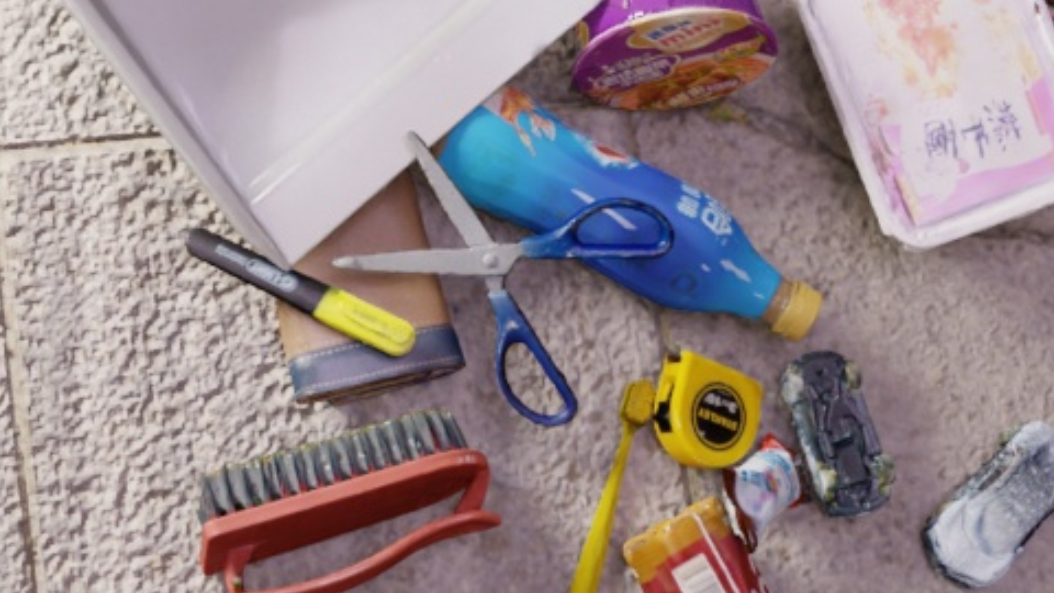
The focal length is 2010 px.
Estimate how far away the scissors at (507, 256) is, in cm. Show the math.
Edges: (333, 262), (575, 400)
Physical size across the line of sight ≈ 14.0 cm
Apparent size = √((575 - 333)² + (400 - 262)²) = 279 px
Depth = focal length × physical size / apparent size = 2010 × 14.0 / 279 = 100.9 cm
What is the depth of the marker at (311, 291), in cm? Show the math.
Edges: (187, 233), (413, 348)
Physical size across the line of sight ≈ 12.5 cm
Apparent size = √((413 - 187)² + (348 - 233)²) = 254 px
Depth = focal length × physical size / apparent size = 2010 × 12.5 / 254 = 98.9 cm
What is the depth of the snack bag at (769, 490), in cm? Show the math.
Edges: (794, 454), (733, 519)
Physical size across the line of sight ≈ 4.6 cm
Apparent size = √((794 - 733)² + (519 - 454)²) = 89 px
Depth = focal length × physical size / apparent size = 2010 × 4.6 / 89 = 103.9 cm
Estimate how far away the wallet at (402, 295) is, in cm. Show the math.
Edges: (399, 173), (452, 373)
Physical size across the line of sight ≈ 10.6 cm
Apparent size = √((452 - 399)² + (373 - 173)²) = 207 px
Depth = focal length × physical size / apparent size = 2010 × 10.6 / 207 = 102.9 cm
